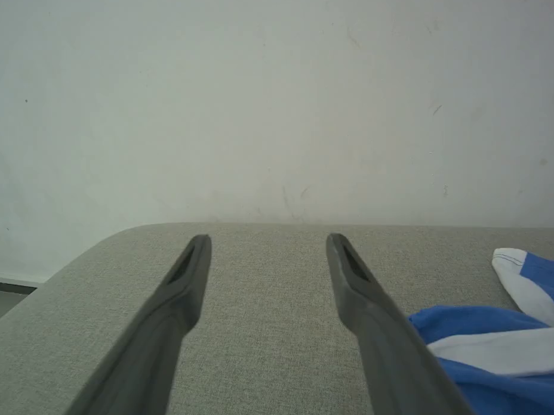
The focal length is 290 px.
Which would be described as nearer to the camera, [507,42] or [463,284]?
[463,284]

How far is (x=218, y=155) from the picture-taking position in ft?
1.681

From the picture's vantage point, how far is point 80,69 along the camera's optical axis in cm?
48.1

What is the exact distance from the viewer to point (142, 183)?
0.582 meters

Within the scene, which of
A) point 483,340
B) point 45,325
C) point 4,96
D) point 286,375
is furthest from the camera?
point 4,96

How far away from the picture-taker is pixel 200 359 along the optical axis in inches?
9.14

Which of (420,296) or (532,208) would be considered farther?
(532,208)

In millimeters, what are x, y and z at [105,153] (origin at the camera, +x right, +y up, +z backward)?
(-330, 105, -561)

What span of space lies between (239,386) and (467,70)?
0.436m

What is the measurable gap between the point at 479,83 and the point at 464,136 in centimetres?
7.4

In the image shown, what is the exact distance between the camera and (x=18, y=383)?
24.3cm

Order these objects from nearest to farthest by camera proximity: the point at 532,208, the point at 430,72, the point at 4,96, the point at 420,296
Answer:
the point at 420,296, the point at 430,72, the point at 532,208, the point at 4,96

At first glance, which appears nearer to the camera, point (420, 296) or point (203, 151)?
point (420, 296)

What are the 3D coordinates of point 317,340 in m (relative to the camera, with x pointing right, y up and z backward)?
(0.032, -0.103, -0.228)

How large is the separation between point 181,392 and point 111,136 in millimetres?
482

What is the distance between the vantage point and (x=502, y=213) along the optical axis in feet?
1.488

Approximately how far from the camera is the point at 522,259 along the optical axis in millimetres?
253

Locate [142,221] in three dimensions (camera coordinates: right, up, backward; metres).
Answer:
(-0.289, -0.030, -0.636)

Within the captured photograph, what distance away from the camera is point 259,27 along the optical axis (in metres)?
0.390

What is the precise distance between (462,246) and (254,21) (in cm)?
38.2

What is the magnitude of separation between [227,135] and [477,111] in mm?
372

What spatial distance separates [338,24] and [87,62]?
1.337 feet

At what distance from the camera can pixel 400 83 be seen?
38.9 cm
